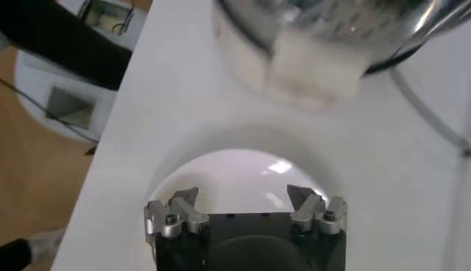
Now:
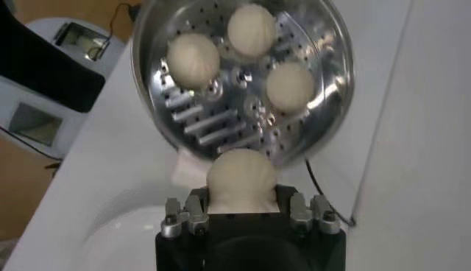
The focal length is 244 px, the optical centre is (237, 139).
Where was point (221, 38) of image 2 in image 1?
out of view
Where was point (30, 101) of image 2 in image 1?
[62, 84]
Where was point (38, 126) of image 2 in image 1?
[72, 111]
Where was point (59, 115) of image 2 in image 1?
[92, 96]
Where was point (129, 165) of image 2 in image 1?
[185, 109]
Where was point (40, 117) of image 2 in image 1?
[73, 102]
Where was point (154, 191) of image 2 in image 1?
[218, 138]
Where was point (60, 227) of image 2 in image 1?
[117, 186]
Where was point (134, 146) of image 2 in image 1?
[188, 87]
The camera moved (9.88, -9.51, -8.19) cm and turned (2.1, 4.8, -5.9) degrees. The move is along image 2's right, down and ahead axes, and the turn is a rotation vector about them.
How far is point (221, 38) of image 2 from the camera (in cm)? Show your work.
Same point in image 1: out of view, so can't triangulate
Depth ~ 38.7 cm
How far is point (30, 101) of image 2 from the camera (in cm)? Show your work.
Same point in image 1: (62, 84)
Lens distortion: small
Without the rotation = (62, 84) rotated by (-2.1, -4.8, 5.9) degrees = (38, 70)
Parallax in y = 70 - 101 = -31 px
Pixels from centre = 70 - 139 = -69 px
Depth = (focal length * move down - pixels from centre * move ahead) / parallax = (244 * (-9.51) - (-69) * (-8.19)) / (-31) = (-2320.44 - 565.11) / (-31) = -2885.55 / (-31) = 93.1 cm
